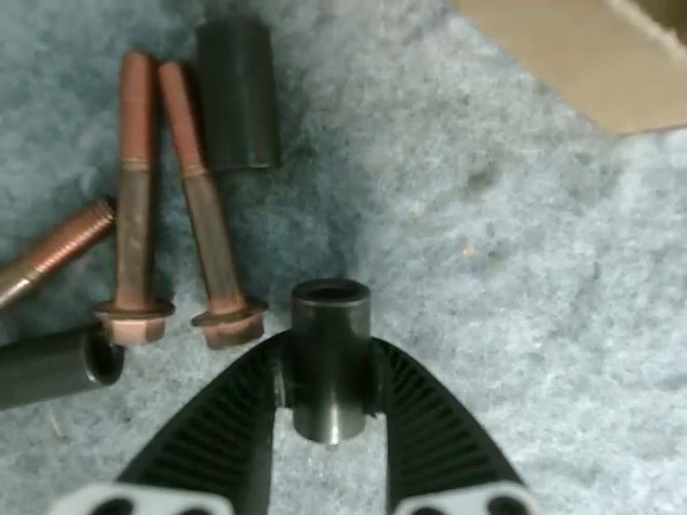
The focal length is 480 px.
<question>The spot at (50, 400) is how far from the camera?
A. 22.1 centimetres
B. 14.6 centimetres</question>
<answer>B.</answer>
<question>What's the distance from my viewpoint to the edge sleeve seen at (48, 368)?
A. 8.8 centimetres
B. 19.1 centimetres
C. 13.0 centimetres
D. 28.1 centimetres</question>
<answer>C.</answer>
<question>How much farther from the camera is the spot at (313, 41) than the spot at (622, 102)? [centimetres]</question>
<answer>2.1 centimetres</answer>
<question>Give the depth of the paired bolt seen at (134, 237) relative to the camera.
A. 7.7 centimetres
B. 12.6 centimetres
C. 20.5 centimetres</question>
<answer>B.</answer>
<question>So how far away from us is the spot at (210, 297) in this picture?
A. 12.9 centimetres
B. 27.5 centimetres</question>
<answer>A.</answer>
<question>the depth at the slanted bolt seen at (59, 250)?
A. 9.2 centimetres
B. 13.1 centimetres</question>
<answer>B.</answer>
